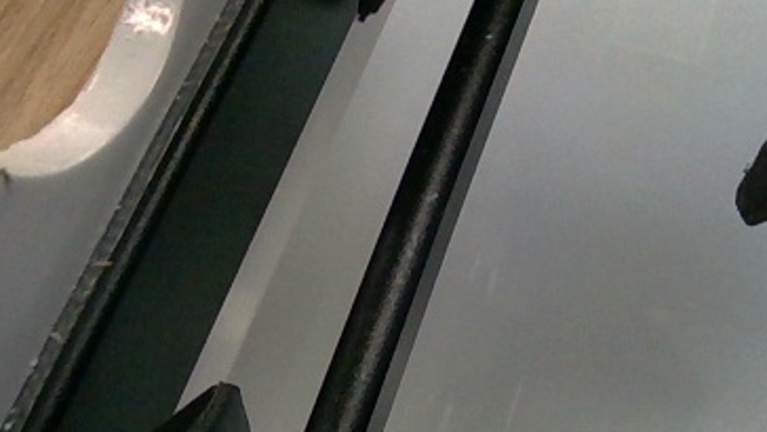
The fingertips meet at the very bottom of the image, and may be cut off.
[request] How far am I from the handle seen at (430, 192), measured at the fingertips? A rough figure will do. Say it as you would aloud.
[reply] Three centimetres.
